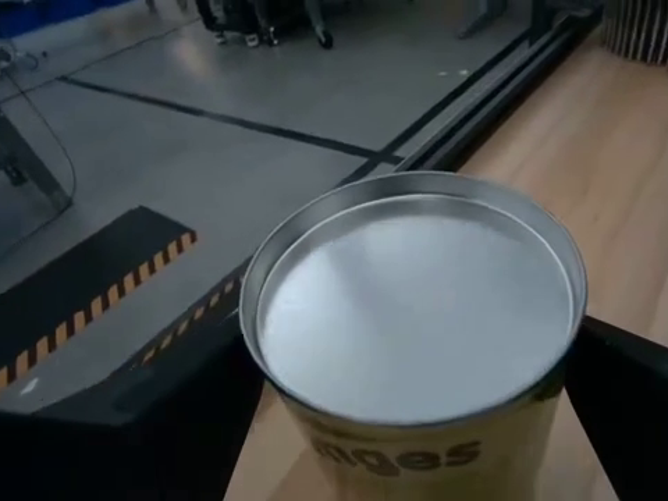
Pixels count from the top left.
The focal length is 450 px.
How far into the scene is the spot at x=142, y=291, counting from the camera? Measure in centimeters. around 162.5 centimeters
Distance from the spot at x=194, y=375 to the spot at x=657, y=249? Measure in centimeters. around 21.4 centimeters
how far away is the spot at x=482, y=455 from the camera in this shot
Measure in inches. around 3.1 inches
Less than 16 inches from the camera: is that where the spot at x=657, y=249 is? yep
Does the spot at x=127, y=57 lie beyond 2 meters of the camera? yep
